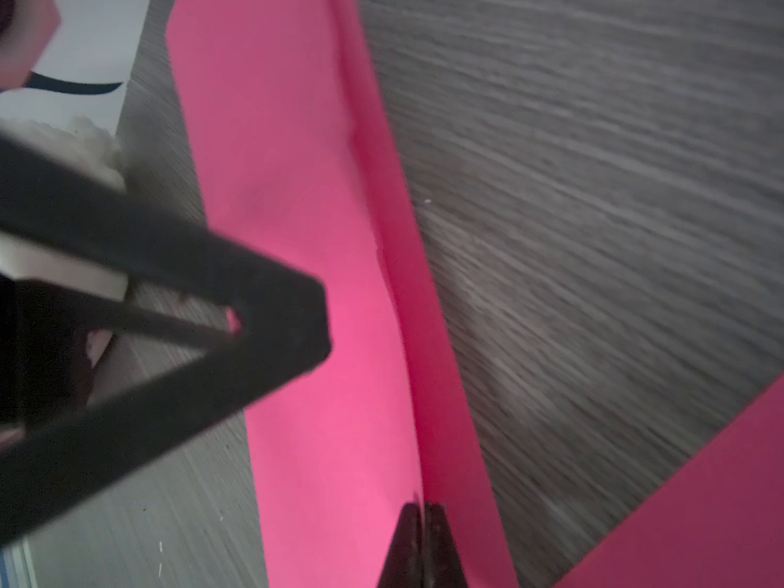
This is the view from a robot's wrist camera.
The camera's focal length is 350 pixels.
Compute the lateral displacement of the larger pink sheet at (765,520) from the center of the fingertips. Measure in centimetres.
6.2 cm right

